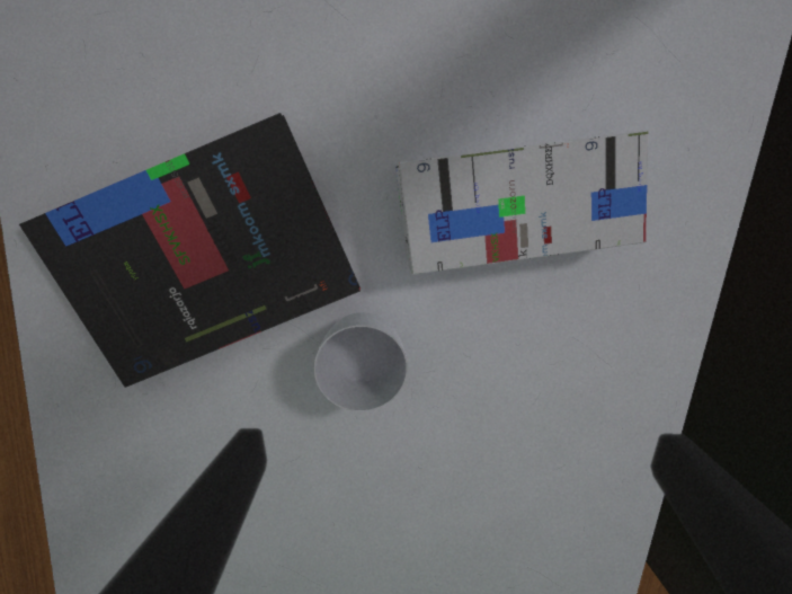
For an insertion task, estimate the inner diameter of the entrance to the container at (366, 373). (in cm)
7 centimetres
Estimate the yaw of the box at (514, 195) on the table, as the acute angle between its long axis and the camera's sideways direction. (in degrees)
7°
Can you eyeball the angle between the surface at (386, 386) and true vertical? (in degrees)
5°
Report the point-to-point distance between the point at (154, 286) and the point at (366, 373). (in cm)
18 centimetres
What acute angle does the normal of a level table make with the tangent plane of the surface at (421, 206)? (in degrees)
90°
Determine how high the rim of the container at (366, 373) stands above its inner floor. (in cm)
4 centimetres
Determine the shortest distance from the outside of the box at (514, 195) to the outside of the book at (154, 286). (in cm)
4 centimetres
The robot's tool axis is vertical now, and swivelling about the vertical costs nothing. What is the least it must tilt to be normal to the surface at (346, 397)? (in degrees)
87°
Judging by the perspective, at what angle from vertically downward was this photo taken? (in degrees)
15°
